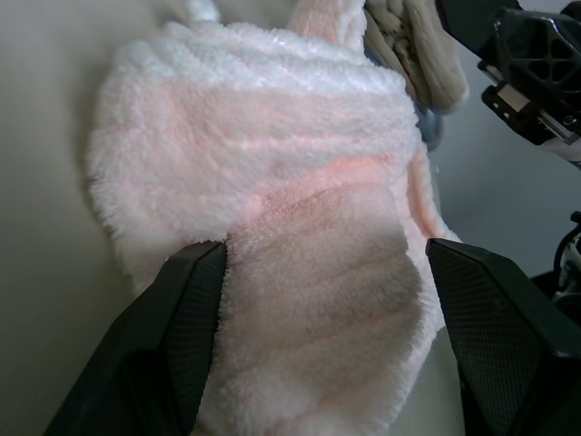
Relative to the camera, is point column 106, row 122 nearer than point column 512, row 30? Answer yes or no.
Yes
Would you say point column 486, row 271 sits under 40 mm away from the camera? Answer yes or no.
No
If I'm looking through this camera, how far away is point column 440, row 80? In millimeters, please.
268
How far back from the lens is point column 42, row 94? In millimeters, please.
81
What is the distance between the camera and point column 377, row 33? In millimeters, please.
238
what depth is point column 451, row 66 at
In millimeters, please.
271
